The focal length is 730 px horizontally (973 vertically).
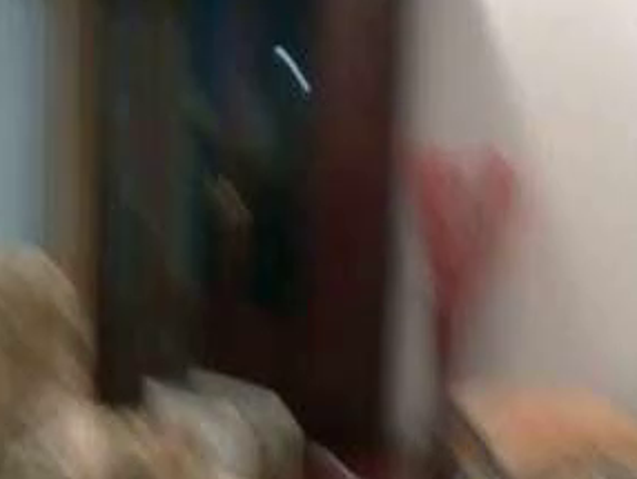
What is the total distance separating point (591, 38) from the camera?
2.186 meters

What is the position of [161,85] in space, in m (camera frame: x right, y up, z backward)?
(-0.603, 0.450, -3.042)

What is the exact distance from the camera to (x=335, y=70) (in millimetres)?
2440

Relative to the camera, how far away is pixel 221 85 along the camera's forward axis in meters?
2.774

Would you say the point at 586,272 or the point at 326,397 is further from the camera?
the point at 326,397

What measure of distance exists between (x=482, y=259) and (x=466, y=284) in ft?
0.260

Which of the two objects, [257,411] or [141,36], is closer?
[257,411]

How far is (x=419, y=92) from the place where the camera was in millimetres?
2659

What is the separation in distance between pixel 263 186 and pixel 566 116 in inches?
40.97

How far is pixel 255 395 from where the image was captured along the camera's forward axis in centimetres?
255.9

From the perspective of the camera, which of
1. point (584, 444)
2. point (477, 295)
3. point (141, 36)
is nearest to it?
point (584, 444)

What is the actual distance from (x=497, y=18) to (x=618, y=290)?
0.807 m

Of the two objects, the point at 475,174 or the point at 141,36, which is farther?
the point at 141,36

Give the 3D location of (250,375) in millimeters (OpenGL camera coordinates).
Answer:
(-230, -364, -2617)

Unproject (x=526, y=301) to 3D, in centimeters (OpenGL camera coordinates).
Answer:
(68.9, -15.1, -231.1)

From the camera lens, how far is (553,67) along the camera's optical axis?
2.277 meters

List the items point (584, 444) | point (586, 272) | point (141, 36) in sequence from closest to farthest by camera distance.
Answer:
point (584, 444), point (586, 272), point (141, 36)

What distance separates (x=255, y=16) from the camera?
104.36 inches

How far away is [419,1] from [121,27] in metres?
1.331

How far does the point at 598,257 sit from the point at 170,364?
1.680 metres

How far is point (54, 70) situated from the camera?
3.518 m

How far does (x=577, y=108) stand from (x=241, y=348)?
1.315 meters

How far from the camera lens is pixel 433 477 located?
6.802ft
